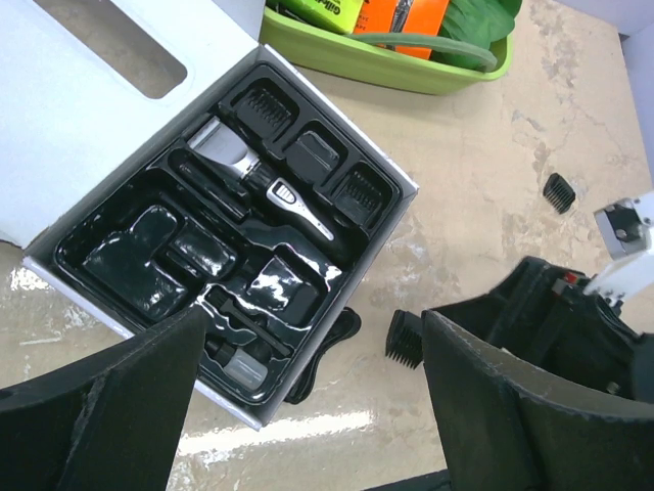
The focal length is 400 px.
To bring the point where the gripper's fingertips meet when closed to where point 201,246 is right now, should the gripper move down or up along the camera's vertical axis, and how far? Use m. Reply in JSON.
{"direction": "up", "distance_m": 0.027}

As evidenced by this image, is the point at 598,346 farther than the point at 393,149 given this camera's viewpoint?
No

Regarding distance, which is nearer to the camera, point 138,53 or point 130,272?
point 130,272

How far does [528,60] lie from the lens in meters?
0.634

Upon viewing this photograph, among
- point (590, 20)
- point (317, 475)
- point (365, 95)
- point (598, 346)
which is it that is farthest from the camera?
point (590, 20)

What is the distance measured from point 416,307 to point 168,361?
0.370m

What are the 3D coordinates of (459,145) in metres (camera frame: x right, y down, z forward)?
(0.168, -0.138, 0.532)

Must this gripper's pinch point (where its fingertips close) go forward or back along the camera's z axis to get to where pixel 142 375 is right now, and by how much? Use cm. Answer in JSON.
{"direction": "back", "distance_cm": 5.1}

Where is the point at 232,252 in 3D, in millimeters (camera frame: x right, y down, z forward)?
(-90, 3, 354)

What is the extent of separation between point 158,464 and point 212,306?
0.696ft

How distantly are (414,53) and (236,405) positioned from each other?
0.386 meters

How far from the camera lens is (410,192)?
1.348ft

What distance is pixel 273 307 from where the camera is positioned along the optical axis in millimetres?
336

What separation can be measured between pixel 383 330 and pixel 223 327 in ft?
0.607

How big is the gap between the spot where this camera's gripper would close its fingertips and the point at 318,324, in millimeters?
199

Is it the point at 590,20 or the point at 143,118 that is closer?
the point at 143,118

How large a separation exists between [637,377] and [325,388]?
25.3 centimetres

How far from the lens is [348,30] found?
1.293 feet

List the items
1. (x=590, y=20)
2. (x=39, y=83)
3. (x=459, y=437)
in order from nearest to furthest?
(x=459, y=437), (x=39, y=83), (x=590, y=20)

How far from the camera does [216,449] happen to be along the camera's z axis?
34.1cm

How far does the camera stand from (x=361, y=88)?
1.588 ft

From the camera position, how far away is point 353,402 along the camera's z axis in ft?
1.313

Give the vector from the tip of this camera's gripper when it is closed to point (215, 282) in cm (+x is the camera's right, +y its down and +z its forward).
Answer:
(-8.8, 0.3, 17.4)

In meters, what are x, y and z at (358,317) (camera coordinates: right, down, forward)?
(0.025, 0.069, 0.404)

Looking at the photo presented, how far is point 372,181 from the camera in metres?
0.408

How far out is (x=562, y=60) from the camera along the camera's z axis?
0.674m

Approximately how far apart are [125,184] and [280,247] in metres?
0.132
